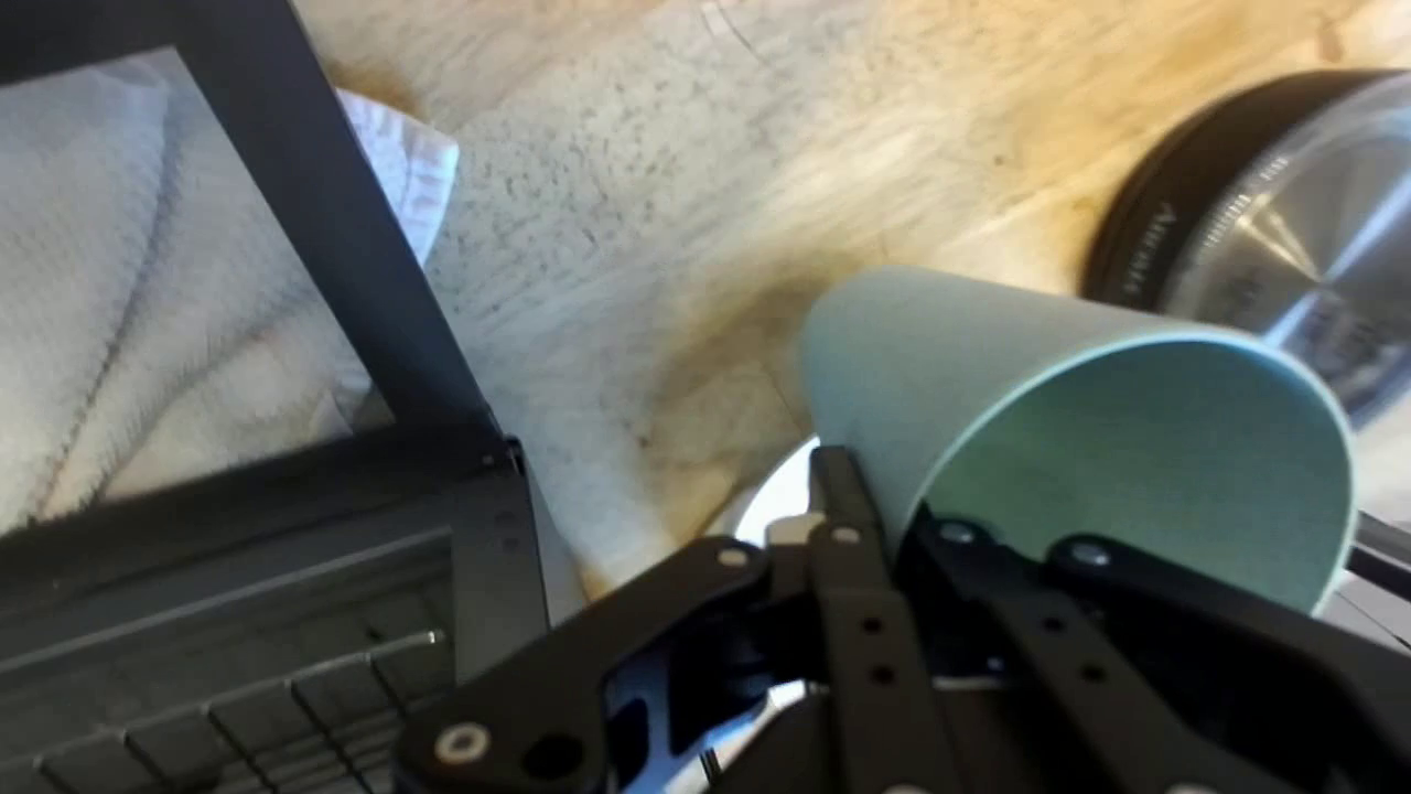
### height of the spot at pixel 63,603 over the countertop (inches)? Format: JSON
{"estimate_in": 1.2}

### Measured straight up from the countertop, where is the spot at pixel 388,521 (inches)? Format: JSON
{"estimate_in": 1.5}

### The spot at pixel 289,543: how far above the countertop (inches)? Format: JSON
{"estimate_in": 1.4}

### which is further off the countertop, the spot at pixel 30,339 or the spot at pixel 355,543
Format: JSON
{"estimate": "spot at pixel 355,543"}

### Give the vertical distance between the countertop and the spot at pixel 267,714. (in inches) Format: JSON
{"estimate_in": 2.5}

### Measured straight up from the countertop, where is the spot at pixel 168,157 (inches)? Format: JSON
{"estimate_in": 0.7}

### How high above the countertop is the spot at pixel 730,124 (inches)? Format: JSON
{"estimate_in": 0.0}

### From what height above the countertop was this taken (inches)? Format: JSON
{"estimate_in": 11.0}

